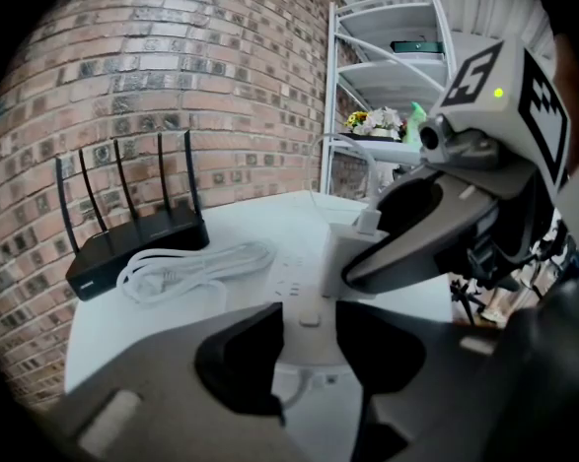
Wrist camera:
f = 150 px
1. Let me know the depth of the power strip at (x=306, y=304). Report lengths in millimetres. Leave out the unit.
109
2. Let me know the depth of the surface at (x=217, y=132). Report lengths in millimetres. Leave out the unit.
384
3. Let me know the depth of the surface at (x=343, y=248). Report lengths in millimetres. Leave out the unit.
94
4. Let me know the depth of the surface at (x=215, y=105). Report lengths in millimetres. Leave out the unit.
343
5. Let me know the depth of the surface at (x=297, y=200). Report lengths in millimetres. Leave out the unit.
543
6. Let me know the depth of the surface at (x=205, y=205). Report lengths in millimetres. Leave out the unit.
440
